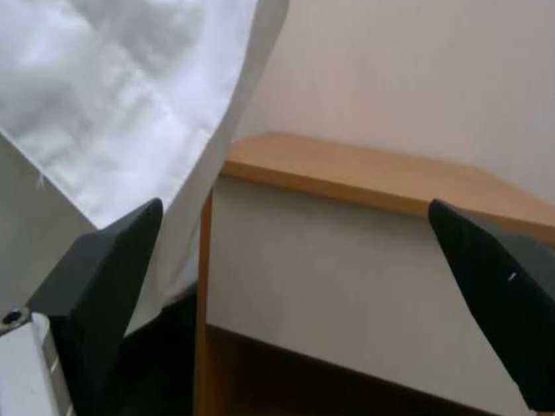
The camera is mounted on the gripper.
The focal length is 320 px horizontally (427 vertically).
### From this vantage point, how far off is the spot at column 84, row 43?
Approx. 0.119 metres

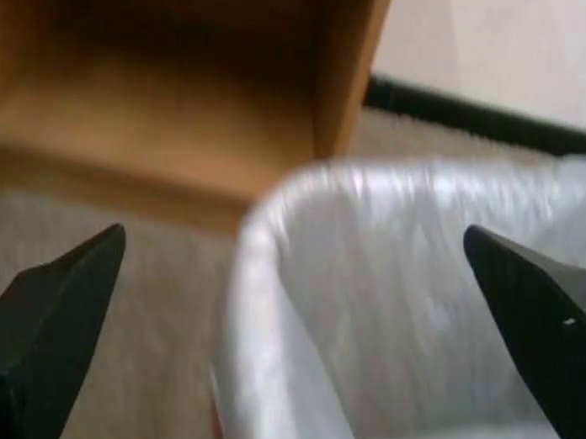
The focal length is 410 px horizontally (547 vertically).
### From this vantage point, how far off is the spot at column 456, row 327?
Approx. 0.199 metres

